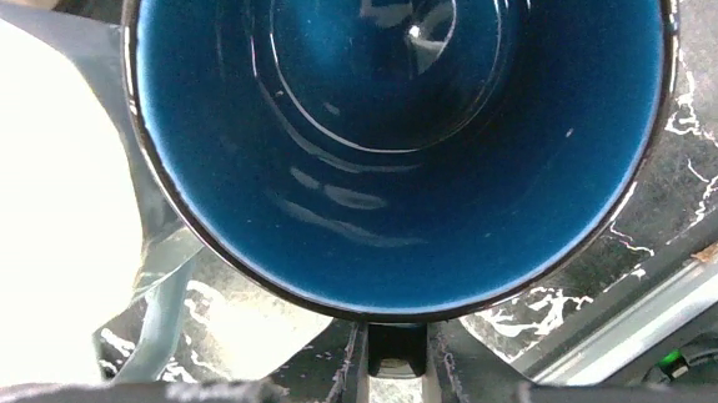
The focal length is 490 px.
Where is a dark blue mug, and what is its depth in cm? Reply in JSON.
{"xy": [395, 122], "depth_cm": 15.3}
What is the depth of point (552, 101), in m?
0.121
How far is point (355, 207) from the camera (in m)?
0.128
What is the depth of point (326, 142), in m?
0.144
